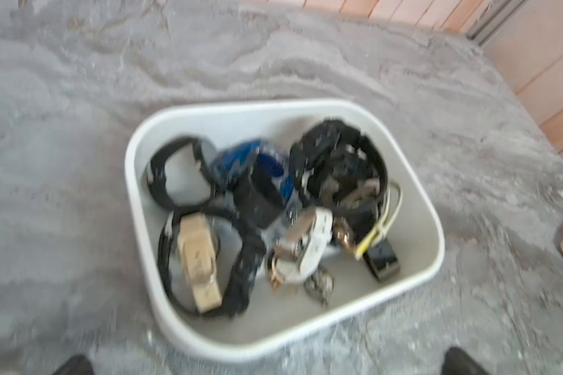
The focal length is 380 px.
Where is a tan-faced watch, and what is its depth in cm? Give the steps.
Pixel: (198, 263)
Edge pixels: (187, 216), (212, 307)
Span in the image = √((212 − 187)² + (307 − 216)²) = 94 px
Actual span ≈ 5.6 cm
Distance = focal length × actual span ÷ span in the image = 380 × 5.6 ÷ 94 = 22.6 cm
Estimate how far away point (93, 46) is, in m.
0.357
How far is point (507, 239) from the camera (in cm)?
44.6
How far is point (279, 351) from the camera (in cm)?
27.8
